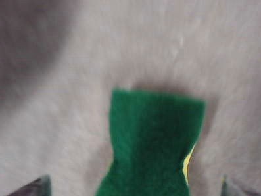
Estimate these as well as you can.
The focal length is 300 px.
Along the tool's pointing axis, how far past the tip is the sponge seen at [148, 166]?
Around 60 mm to go.
